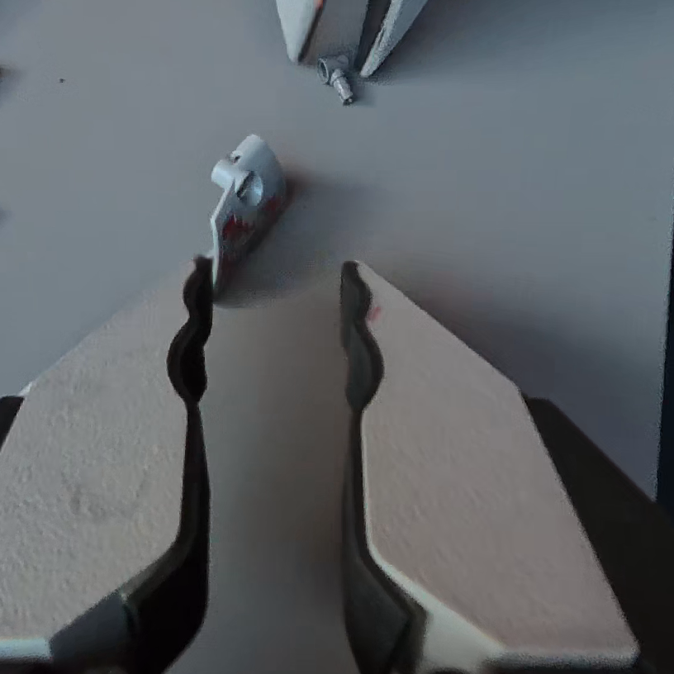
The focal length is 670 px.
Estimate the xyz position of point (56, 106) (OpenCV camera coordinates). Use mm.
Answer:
(-80, -66, 182)

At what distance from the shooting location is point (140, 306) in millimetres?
112

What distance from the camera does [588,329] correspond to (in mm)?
199

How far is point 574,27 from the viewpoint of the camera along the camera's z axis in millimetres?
238

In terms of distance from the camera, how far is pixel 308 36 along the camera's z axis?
7.74 inches

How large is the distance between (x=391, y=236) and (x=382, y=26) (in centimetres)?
6.1

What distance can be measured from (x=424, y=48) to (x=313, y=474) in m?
0.144

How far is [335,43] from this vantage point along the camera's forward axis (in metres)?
0.211

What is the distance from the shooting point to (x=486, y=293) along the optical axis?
19.5cm

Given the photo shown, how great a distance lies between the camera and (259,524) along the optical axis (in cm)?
16.0

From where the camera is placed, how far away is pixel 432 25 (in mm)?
224

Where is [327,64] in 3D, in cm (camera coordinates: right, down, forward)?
(-0.4, -8.4, 20.4)

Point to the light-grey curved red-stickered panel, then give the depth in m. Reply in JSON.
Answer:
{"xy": [244, 213], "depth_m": 0.167}
